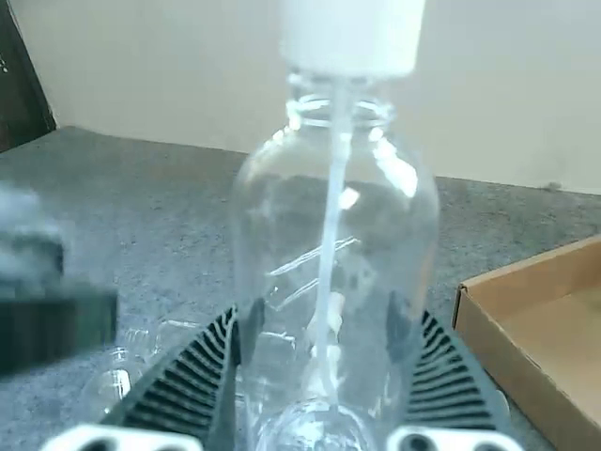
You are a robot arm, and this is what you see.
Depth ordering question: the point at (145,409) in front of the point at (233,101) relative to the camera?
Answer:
yes
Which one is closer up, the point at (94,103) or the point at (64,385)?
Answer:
point at (64,385)
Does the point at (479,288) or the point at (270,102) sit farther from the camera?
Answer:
point at (270,102)
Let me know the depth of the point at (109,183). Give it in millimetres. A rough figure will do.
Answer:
525
